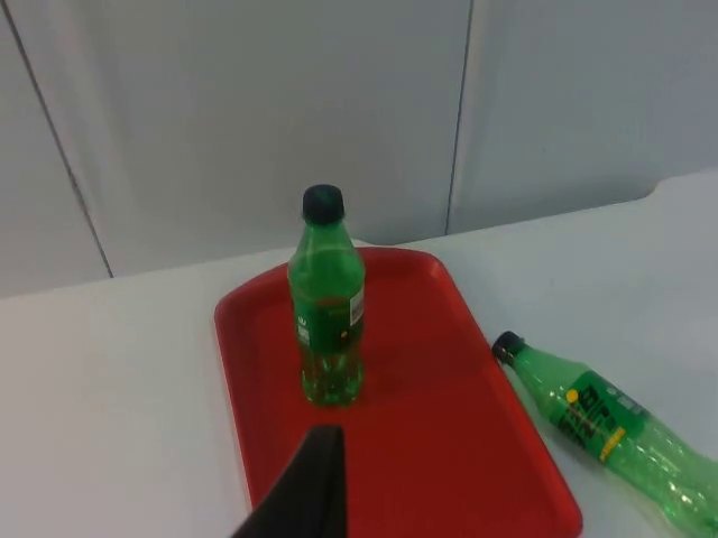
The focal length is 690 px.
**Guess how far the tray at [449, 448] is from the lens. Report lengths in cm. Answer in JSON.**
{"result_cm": 61.3}

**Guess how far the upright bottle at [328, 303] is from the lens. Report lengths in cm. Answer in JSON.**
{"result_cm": 52.5}

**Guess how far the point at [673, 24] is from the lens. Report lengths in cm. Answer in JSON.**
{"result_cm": 72.2}

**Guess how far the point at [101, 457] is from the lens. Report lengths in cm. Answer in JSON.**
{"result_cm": 60.8}

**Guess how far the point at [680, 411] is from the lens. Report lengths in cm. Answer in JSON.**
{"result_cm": 64.7}

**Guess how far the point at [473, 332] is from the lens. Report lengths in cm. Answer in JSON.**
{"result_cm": 69.8}

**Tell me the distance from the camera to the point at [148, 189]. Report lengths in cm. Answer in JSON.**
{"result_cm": 68.9}

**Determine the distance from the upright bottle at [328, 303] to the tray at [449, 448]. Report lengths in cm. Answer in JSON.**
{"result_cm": 19.0}

